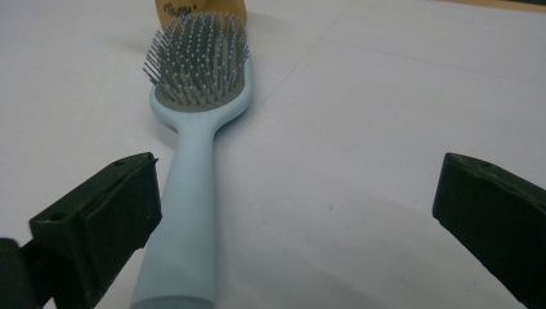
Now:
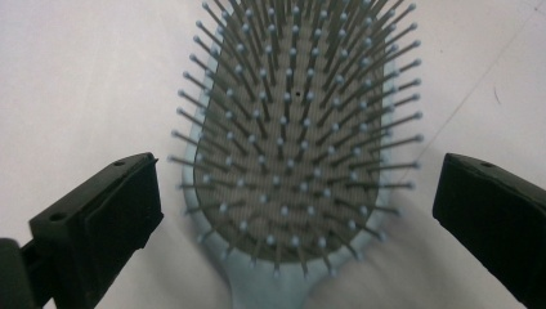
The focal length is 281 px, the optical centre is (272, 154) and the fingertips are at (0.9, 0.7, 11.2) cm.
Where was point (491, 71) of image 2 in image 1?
[304, 59]
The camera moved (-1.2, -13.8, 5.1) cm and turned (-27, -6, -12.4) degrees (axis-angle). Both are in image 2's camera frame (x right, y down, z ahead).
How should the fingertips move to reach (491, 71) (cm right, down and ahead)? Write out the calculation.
In image 1: (304, 59)
Lens distortion: small
With the camera's turn undone = (304, 59) rotated by (27, 6, 12.4) degrees = (397, -120)
Disparity in y = -120 - 71 = -191 px
Pixels from centre = -120 - 154 = -274 px
Depth = (focal length * move down - pixels from centre * move ahead) / disparity = (281 * (-13.8) - (-274) * 5.1) / (-191) = (-3877.8 - (-1397.4)) / (-191) = -2480.4 / (-191) = 13.0 cm
Right of the camera = (x - centre x) * depth / focal length = (491 - 272) * 13.0 / 281 = 10.1 cm
Down from the camera = (y - centre y) * depth / focal length = (71 - 154) * 13.0 / 281 = -3.8 cm
From the fingertips = (right, down, depth) - fingertips = (10.1, -3.8, 13.0) - (0.9, 0.7, 11.2) = (9.2, -4.5, 1.8) cm
Is that point where the fingertips would close? no
